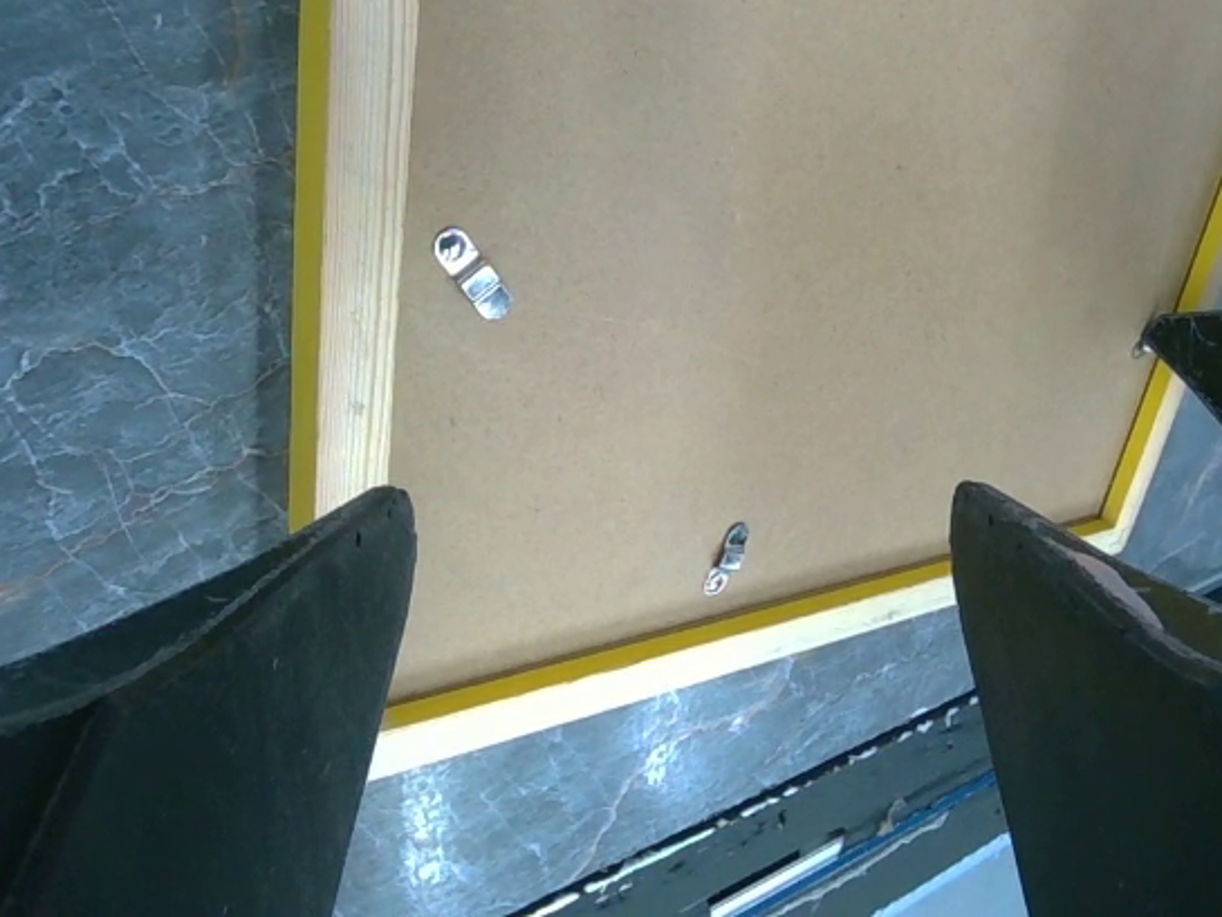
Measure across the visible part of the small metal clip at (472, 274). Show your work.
True size ≈ 2.3 cm
Edges: (440, 232), (504, 315)
Apparent size = √((504 - 440)² + (315 - 232)²) = 105 px
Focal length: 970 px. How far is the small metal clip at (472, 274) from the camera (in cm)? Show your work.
Depth = focal length × true size / apparent size = 970 × 2.3 / 105 = 21.2 cm
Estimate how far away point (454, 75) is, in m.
0.19
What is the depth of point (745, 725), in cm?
34.3
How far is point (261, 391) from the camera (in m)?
0.20
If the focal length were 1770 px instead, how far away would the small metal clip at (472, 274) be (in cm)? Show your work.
Depth = focal length × true size / apparent size = 1770 × 2.3 / 105 = 38.8 cm
